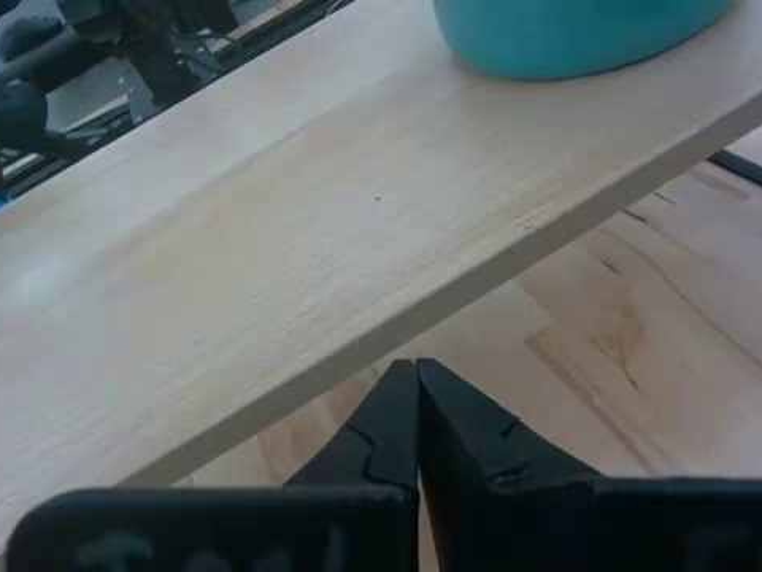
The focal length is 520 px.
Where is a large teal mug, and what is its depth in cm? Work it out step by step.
Pixel: (519, 38)
Opposite edges: (445, 39), (686, 39)
Size in the image = 686 − 445 = 241 px
Real size ≈ 7.5 cm
Depth = focal length × real size / size in the image = 520 × 7.5 / 241 = 16.2 cm
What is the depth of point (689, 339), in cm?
23.8
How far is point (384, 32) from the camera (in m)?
0.227
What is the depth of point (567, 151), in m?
0.140
